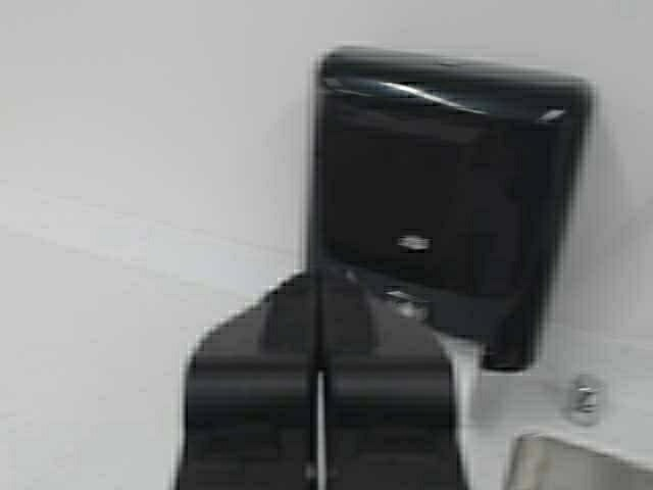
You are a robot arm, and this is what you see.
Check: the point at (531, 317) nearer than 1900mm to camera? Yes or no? Yes.
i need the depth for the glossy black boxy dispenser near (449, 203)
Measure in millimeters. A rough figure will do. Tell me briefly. The camera is 709mm from the glossy black boxy dispenser near (449, 203).
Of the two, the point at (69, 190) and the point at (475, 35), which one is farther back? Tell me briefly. The point at (69, 190), I'd say.
